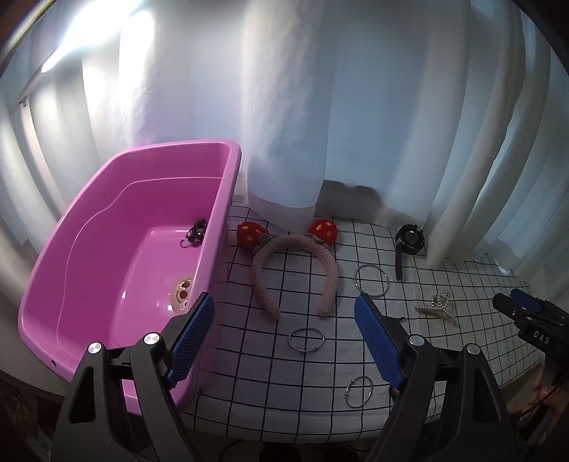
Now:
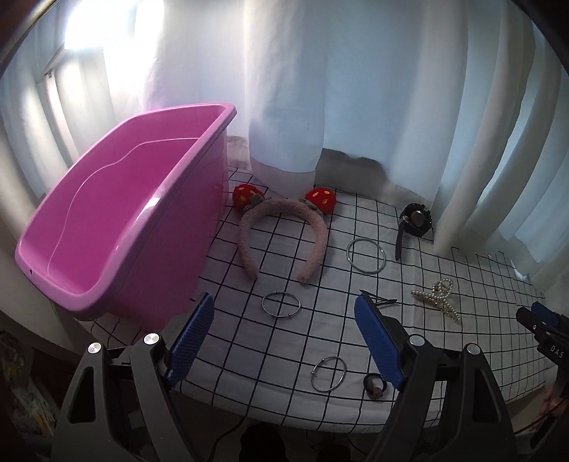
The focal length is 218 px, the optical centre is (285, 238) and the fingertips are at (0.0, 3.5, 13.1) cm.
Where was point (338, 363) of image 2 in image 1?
[365, 381]
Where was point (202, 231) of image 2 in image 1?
[215, 276]
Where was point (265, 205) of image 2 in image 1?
[272, 243]
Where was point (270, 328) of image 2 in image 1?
[301, 362]
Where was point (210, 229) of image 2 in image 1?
[222, 273]
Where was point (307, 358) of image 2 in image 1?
[339, 382]
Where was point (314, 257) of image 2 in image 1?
[329, 291]
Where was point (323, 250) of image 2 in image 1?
[335, 283]
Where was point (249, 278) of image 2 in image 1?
[271, 319]
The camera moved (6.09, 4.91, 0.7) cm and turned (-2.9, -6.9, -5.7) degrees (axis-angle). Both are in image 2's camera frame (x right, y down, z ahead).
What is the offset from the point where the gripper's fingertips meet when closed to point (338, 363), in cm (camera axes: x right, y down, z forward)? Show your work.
In image 1: (365, 381)
Lens distortion: too large to triangulate
Depth ≈ 25.3 cm
Right of the camera ≈ 7.2 cm
Down from the camera ≈ 16.9 cm
From the fingertips = (right, down, depth) - fingertips = (7.2, 16.9, 25.3) - (0.0, 3.5, 13.1) = (7.2, 13.4, 12.2) cm
Between the fingers? no
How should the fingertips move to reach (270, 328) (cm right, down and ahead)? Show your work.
In image 1: (301, 362)
Lens distortion: significant, but it mostly cancels in the depth
Without the rotation = (301, 362) rotated by (2.9, 6.9, 5.7) degrees = (315, 351)
Shift in x = 315 - 270 = 45 px
Pixels from centre = 315 - 285 = 30 px
Depth = (focal length * move right - pixels from centre * move ahead) / shift = (218 * 6.09 - 30 * 0.7) / 45 = (1327.62 - 21) / 45 = 1306.62 / 45 = 29.0 cm
Right of the camera ≈ -2.1 cm
Down from the camera ≈ 12.7 cm
From the fingertips = (right, down, depth) - fingertips = (-2.1, 12.7, 29.0) - (0.0, 3.5, 13.1) = (-2.1, 9.2, 15.9) cm
Between the fingers? no
